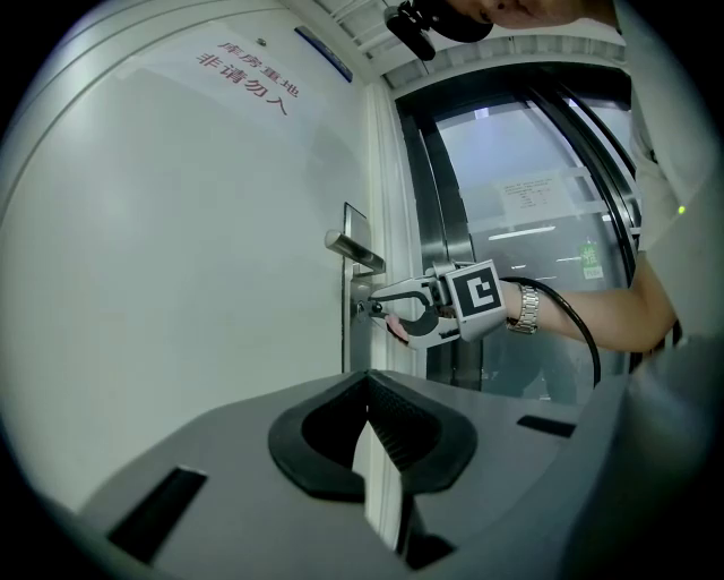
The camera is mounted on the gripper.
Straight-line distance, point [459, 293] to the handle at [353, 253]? 13.1 cm
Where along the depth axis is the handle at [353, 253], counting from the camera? 20.9 cm
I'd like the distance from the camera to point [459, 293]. 16.3 cm
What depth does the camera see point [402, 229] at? 41.1 cm
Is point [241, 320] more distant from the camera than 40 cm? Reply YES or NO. NO
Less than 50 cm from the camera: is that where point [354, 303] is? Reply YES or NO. YES
